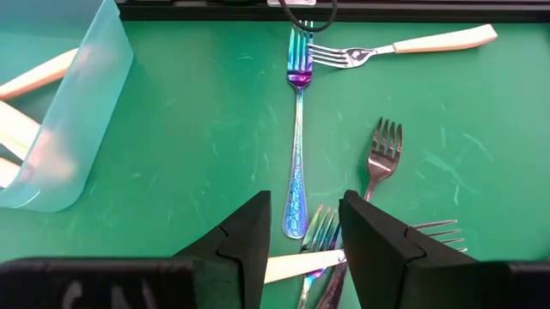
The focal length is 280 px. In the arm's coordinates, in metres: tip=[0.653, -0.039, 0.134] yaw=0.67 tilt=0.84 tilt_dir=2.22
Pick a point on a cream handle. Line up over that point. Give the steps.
Cream handle: at (296, 266)
Going straight down, the gripper lands at: (288, 250)
Error right in the picture: about 0.005 m
Error up in the picture: about -0.012 m
Picture right, in the arm's axes = (cos(yaw), sin(yaw)) = (cos(0.67), sin(0.67)) = (0.784, 0.621)
Picture up, in the arm's axes = (-sin(yaw), cos(yaw)) = (-0.621, 0.784)
Move = error right * picture right + error up * picture up = 0.005 * (0.784, 0.621) + (-0.012) * (-0.621, 0.784) = (0.011, -0.006) m
New position = tip + move = (0.653, -0.039) + (0.011, -0.006) = (0.664, -0.045) m
Length of the move = sqrt(0.011^2 + (-0.006)^2) = 0.013 m
Lined up before the move (within 0.02 m)? 0.013 < 0.02, so yes
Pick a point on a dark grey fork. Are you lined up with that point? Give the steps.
Dark grey fork: at (383, 154)
Going straight down, the gripper lands at: (288, 250)
Error right in the picture: about 0.081 m
Error up in the picture: about 0.076 m
Picture right, in the arm's axes = (cos(yaw), sin(yaw)) = (cos(0.67), sin(0.67)) = (0.784, 0.621)
Picture up, in the arm's axes = (-sin(yaw), cos(yaw)) = (-0.621, 0.784)
Move = error right * picture right + error up * picture up = 0.081 * (0.784, 0.621) + 0.076 * (-0.621, 0.784) = (0.016, 0.110) m
New position = tip + move = (0.653, -0.039) + (0.016, 0.110) = (0.669, 0.071) m
Length of the move = sqrt(0.016^2 + 0.110^2) = 0.111 m
Lined up (within 0.02 m)? 0.111 >= 0.02, so no
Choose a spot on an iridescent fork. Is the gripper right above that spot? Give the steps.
Iridescent fork: at (296, 147)
Going straight down, the gripper lands at: (288, 250)
Error right in the picture: about 0.007 m
Error up in the picture: about 0.088 m
Picture right, in the arm's axes = (cos(yaw), sin(yaw)) = (cos(0.67), sin(0.67)) = (0.784, 0.621)
Picture up, in the arm's axes = (-sin(yaw), cos(yaw)) = (-0.621, 0.784)
Move = error right * picture right + error up * picture up = 0.007 * (0.784, 0.621) + 0.088 * (-0.621, 0.784) = (-0.049, 0.073) m
New position = tip + move = (0.653, -0.039) + (-0.049, 0.073) = (0.604, 0.034) m
Length of the move = sqrt((-0.049)^2 + 0.073^2) = 0.088 m
Lined up (within 0.02 m)? 0.088 >= 0.02, so no
